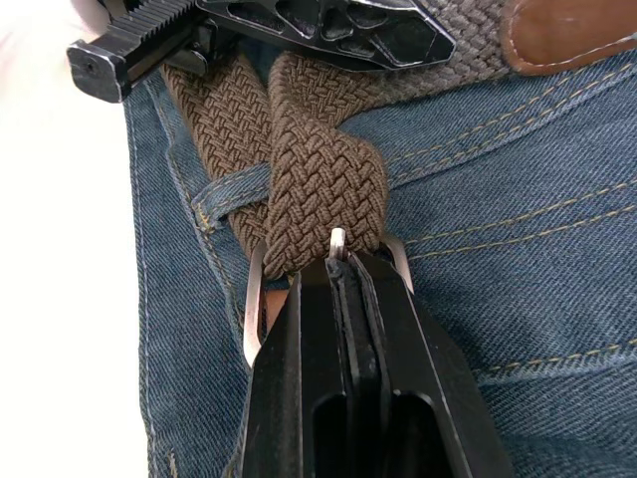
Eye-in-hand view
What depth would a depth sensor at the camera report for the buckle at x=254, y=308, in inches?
3.6 inches
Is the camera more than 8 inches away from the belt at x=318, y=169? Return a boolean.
false
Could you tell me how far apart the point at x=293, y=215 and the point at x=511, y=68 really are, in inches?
3.0 inches
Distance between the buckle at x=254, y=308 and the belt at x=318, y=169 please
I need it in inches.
1.4 inches
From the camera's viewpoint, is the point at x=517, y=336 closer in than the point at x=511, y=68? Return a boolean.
true
